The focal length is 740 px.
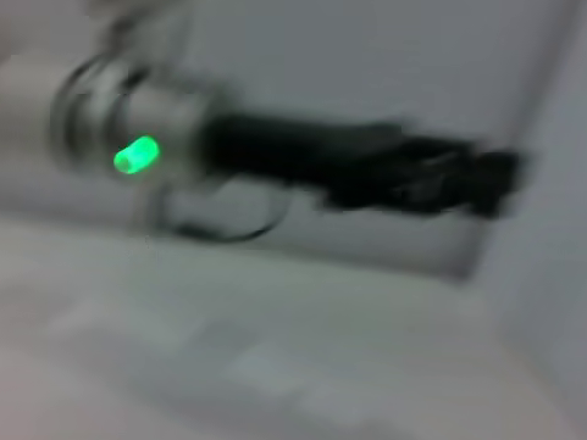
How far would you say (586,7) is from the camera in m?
0.704

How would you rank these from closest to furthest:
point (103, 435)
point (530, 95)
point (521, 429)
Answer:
point (103, 435), point (521, 429), point (530, 95)

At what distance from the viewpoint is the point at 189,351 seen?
0.532 meters

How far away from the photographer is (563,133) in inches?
29.01

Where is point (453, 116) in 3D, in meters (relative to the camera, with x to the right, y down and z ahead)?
(0.159, -0.103, 0.738)

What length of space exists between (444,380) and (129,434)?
26.6 centimetres

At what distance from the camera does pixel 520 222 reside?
2.541 ft

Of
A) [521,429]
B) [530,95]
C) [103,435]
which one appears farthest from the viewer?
[530,95]

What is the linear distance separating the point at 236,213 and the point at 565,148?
13.02 inches

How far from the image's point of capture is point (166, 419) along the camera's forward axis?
1.522ft

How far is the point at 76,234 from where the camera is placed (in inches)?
24.91

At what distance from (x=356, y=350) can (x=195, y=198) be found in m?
0.244

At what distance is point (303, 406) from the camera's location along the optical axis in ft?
1.682

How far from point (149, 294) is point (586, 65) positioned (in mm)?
467

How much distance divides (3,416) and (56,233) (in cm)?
22.3

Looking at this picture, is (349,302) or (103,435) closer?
(103,435)

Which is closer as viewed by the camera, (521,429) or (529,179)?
(521,429)

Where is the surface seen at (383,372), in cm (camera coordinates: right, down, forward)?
(7.1, 12.0, 57.9)

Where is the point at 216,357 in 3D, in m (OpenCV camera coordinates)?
(-0.056, 0.100, 0.536)

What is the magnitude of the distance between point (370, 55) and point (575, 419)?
14.38 inches

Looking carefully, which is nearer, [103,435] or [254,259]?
[103,435]

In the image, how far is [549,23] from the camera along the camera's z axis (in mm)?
706

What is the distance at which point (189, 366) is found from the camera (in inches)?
20.41
